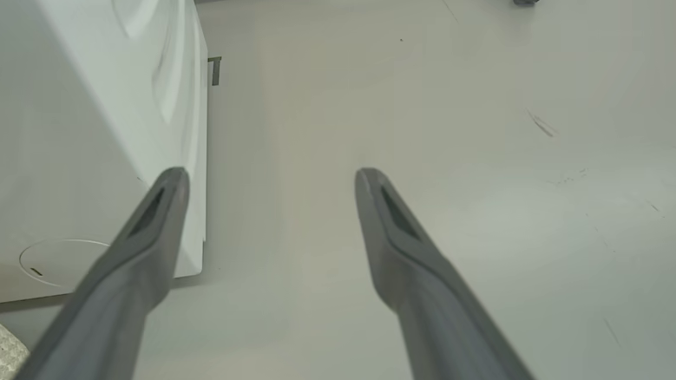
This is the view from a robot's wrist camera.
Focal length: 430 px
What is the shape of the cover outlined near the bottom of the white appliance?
Round
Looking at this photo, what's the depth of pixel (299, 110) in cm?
Roughly 67.2 centimetres from the viewpoint.
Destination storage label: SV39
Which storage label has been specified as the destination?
SV39
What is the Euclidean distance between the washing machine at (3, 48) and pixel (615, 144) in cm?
It comes to 68.0 centimetres.
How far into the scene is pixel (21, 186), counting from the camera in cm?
29.2 centimetres or so.
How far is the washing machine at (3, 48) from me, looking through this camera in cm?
I'd say 20.8 centimetres.
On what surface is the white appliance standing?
On the floor
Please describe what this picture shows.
Two grey gripper fingers extend over a smooth, pale grey floor with a few scuff marks, with a white appliance standing on the left.
